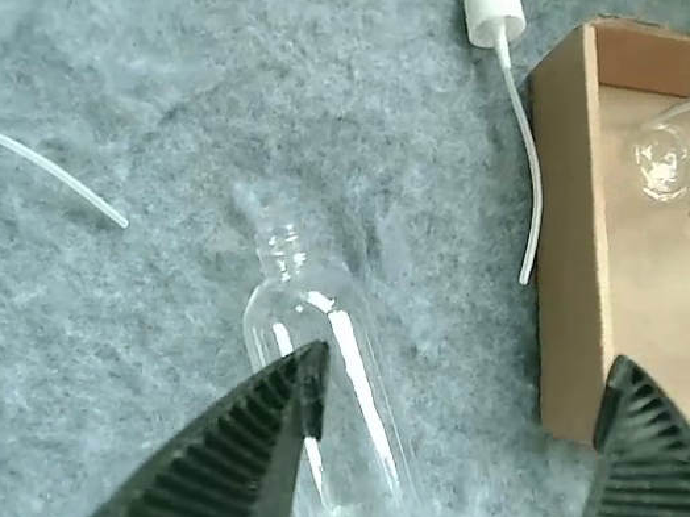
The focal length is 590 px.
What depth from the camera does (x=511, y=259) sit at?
236mm

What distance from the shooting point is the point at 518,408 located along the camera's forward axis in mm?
230

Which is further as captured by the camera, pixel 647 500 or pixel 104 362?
pixel 104 362

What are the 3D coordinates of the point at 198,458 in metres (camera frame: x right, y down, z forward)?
(-0.022, 0.030, 0.092)

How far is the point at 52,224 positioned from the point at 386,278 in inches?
4.54

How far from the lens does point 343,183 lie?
0.736 feet

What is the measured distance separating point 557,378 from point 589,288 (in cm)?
3.9

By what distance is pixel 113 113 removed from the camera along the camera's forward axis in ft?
0.688

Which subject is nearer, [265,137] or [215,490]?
[215,490]

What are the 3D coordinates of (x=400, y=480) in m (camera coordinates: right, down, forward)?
(0.020, 0.081, 0.216)

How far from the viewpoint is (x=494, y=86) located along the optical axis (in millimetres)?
246

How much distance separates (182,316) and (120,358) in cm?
2.3

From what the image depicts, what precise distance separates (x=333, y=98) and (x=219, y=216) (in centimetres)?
6.3

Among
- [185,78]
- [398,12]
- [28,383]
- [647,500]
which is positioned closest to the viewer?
[647,500]

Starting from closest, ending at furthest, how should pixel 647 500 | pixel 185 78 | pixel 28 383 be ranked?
pixel 647 500 → pixel 28 383 → pixel 185 78

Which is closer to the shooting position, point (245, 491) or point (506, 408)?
point (245, 491)

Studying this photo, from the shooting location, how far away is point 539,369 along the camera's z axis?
233 mm

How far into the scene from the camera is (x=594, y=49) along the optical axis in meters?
0.211

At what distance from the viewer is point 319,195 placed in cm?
22.2

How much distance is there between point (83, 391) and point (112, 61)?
4.44 inches

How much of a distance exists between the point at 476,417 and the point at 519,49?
0.156 metres

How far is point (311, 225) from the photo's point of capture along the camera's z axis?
8.67 inches

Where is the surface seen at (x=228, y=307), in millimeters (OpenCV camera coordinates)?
(-41, 17, 210)
